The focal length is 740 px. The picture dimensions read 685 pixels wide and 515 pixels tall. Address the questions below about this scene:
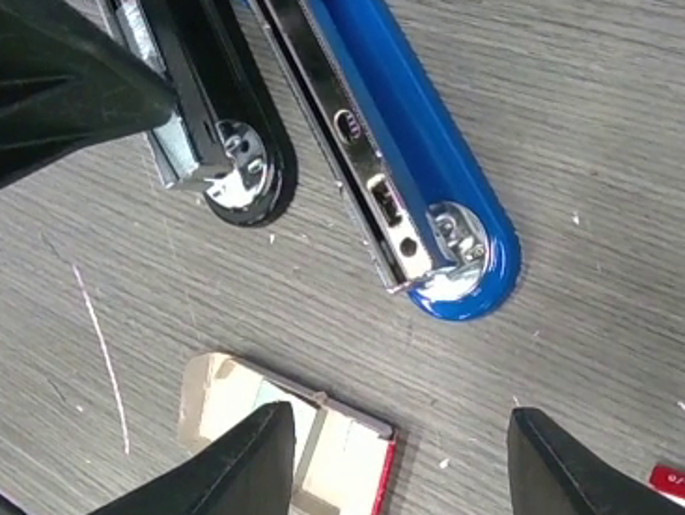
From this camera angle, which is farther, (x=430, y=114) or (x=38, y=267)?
(x=38, y=267)

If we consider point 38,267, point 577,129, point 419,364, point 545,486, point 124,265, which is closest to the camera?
point 545,486

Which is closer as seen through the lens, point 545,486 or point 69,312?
point 545,486

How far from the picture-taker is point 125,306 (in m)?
0.30

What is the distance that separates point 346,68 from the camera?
0.677ft

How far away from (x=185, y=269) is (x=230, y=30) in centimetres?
8.5

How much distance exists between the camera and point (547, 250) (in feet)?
0.67

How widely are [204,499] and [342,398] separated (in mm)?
153

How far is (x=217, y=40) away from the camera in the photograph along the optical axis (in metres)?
0.25

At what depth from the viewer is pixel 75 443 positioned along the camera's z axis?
0.32 meters

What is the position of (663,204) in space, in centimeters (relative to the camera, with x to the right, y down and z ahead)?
(8.4, -1.4, 18.6)

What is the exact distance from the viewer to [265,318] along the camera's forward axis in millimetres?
259

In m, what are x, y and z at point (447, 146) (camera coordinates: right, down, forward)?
(0.030, -0.031, 0.211)

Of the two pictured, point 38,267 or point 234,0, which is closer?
point 234,0

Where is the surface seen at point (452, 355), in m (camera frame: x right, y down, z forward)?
(0.034, 0.030, 0.222)

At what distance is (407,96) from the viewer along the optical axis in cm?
21.6

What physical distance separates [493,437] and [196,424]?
112 millimetres

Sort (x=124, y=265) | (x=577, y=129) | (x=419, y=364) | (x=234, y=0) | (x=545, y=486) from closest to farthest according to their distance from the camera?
(x=545, y=486) < (x=577, y=129) < (x=419, y=364) < (x=234, y=0) < (x=124, y=265)

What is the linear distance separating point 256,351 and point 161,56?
0.331 feet

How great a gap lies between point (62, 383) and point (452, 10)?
223mm

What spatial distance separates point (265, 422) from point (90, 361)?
20.2cm

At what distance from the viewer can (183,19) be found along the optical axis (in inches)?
10.02

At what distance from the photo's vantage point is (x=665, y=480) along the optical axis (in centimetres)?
18.3
